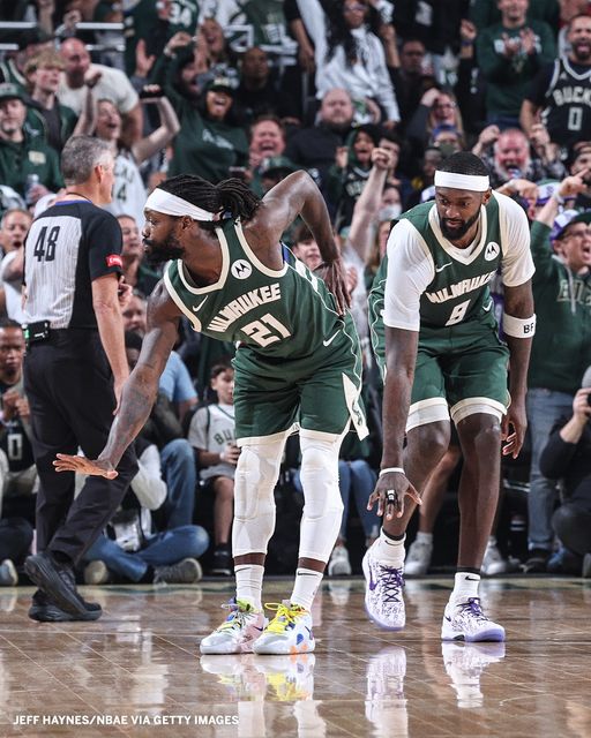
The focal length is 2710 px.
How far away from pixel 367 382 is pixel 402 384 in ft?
24.1

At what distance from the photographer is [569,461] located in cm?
1552

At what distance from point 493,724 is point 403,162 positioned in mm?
14740

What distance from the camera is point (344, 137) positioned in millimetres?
20922

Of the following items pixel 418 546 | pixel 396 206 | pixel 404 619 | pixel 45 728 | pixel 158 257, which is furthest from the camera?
pixel 396 206

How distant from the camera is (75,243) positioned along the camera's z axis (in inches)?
440

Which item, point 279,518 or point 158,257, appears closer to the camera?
point 158,257

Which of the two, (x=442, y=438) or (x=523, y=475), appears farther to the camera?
(x=523, y=475)

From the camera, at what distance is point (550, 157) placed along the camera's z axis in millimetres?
19922

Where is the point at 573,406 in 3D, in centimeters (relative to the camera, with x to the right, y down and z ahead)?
(164, 22, 1597)

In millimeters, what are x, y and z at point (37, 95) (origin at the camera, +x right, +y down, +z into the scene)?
(-1823, -1937, 19156)

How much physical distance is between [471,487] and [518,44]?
1324 cm

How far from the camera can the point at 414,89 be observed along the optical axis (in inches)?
903

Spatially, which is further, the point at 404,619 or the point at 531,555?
the point at 531,555

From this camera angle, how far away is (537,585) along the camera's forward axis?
14.3 m

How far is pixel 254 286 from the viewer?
873 centimetres

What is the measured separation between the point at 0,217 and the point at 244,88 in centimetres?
519

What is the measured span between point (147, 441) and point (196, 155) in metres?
5.59

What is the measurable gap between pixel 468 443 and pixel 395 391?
76cm

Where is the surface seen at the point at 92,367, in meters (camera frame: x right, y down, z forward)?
(-0.84, -0.01, 11.20)

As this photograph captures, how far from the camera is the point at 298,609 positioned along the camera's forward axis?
9039 mm

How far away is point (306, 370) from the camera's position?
923cm

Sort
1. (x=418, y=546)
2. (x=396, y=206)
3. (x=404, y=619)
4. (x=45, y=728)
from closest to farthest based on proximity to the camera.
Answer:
(x=45, y=728) < (x=404, y=619) < (x=418, y=546) < (x=396, y=206)
